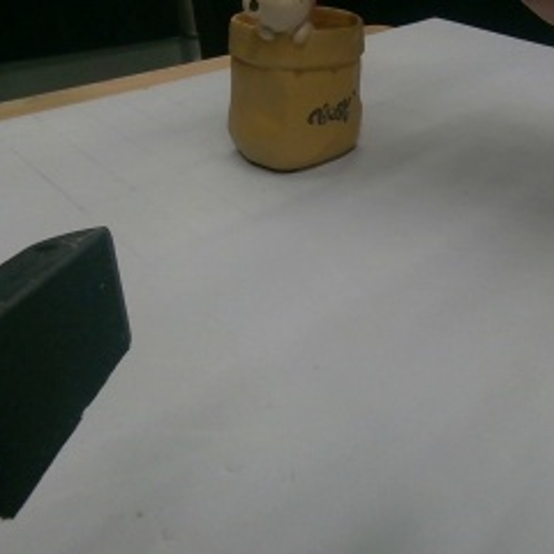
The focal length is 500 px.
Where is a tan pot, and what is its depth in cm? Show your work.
Location: (296, 102)
Edge pixels: (231, 88), (358, 88)
Size in the image = 358 - 231 = 127 px
Physical size ≈ 7.5 cm
Depth = focal length * physical size / size in the image = 500 * 7.5 / 127 = 29.5 cm
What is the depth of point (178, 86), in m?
0.418
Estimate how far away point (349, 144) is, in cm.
32.2
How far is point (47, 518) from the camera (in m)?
0.137
